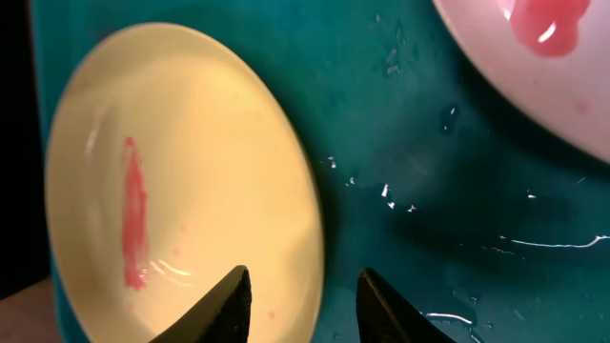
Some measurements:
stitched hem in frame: NO.
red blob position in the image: (543,22)
